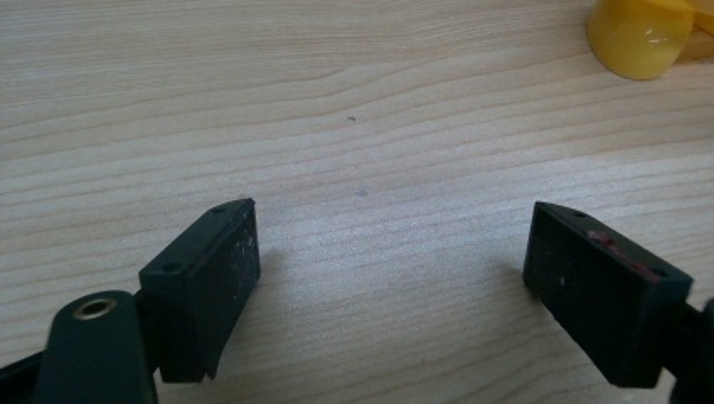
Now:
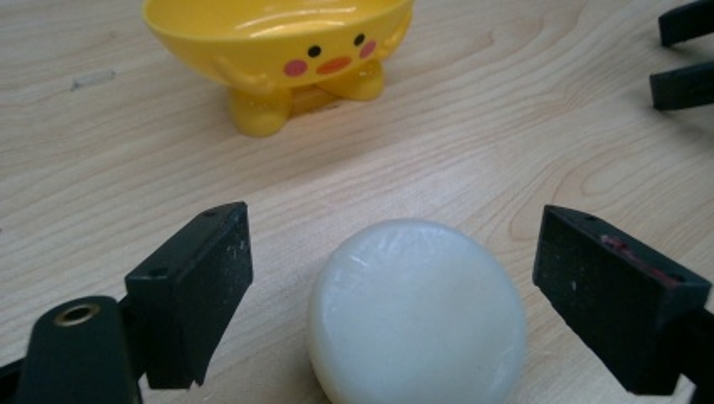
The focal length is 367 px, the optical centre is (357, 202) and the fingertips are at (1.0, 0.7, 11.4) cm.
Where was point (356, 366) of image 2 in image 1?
out of view
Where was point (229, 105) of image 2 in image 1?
[595, 31]
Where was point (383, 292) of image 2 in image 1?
out of view
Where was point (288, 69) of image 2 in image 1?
out of view
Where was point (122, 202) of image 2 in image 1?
[477, 120]
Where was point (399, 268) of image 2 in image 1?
out of view
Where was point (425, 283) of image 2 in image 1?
out of view
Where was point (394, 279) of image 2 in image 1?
out of view
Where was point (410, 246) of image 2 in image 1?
out of view
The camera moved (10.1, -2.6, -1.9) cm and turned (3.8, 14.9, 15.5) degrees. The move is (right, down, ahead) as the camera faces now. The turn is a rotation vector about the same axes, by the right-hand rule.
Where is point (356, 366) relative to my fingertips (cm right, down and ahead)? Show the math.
Match in image 1: out of view, so can't triangulate
Depth by eye ≈ 9.9 cm
Right of the camera = (x - centre x) * depth / focal length = (356 - 357) * 9.9 / 367 = 0.0 cm
Down from the camera = (y - centre y) * depth / focal length = (366 - 202) * 9.9 / 367 = 4.4 cm
From the fingertips = (right, down, depth) - fingertips = (0.0, 4.4, 9.9) - (1.0, 0.7, 11.4) = (-1.0, 3.7, -1.5) cm
Between the fingers? no
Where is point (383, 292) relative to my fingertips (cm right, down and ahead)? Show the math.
Match in image 1: out of view, so can't triangulate
Depth by eye ≈ 11.0 cm
Right of the camera = (x - centre x) * depth / focal length = (383 - 357) * 11.0 / 367 = 0.8 cm
Down from the camera = (y - centre y) * depth / focal length = (292 - 202) * 11.0 / 367 = 2.7 cm
From the fingertips = (right, down, depth) - fingertips = (0.8, 2.7, 11.0) - (1.0, 0.7, 11.4) = (-0.2, 2.0, -0.4) cm
Between the fingers? maybe
